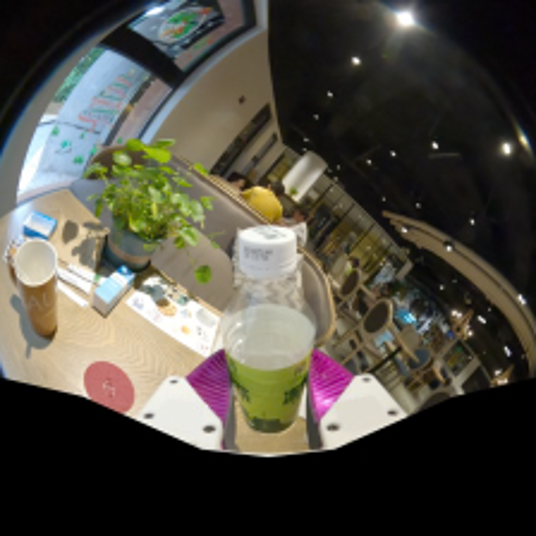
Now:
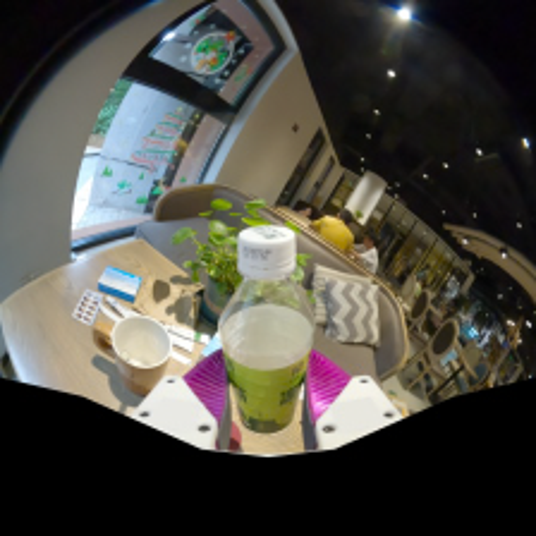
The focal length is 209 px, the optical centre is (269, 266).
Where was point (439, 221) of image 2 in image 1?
[378, 208]
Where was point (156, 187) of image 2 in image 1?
[94, 148]
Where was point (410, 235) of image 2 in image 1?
[345, 218]
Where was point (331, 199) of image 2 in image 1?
[267, 175]
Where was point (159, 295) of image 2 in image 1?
[68, 235]
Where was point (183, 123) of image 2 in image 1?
[132, 85]
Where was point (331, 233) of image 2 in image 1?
[260, 203]
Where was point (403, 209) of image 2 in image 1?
[341, 192]
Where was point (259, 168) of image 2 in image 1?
[197, 135]
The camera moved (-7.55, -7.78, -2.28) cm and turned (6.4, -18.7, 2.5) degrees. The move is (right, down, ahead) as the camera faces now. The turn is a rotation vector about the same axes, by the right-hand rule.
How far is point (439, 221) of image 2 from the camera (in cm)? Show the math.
Same point in image 1: (378, 208)
Lens distortion: too large to triangulate
Estimated depth: about 411.1 cm
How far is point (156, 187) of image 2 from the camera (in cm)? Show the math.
Same point in image 1: (94, 148)
Lens distortion: too large to triangulate
Estimated depth: about 124.3 cm
